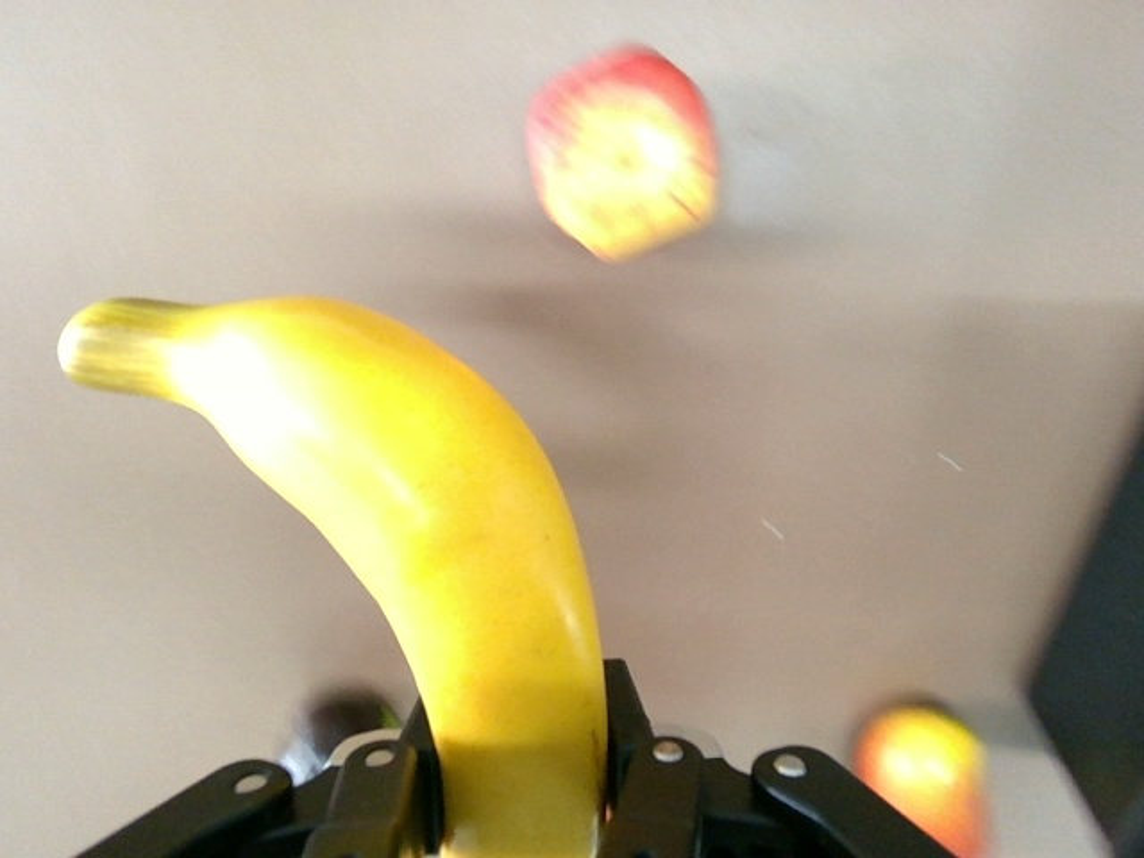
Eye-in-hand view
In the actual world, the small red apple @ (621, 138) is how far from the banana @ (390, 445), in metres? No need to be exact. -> 0.17 m
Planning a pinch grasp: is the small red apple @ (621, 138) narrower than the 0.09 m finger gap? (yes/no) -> yes
